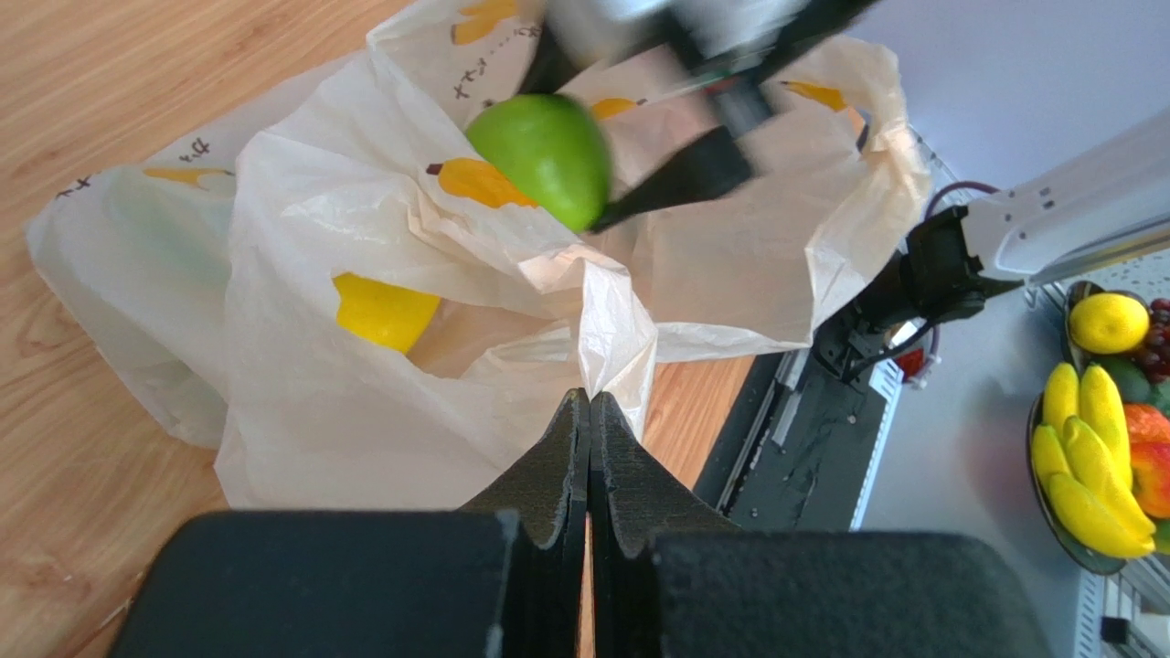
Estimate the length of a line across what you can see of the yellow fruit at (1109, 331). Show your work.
Physical span: about 7.6 cm
Edge pixels: (1109, 293), (1109, 353)
Span in the image = 353 - 293 = 60 px
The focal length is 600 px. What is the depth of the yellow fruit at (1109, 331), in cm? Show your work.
Distance = focal length * physical span / span in the image = 600 * 7.6 / 60 = 76.0 cm
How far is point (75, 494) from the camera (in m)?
0.286
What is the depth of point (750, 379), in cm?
52.0
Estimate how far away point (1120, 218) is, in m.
0.399
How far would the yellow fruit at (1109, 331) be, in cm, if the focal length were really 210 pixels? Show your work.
Distance = focal length * physical span / span in the image = 210 * 7.6 / 60 = 26.6 cm
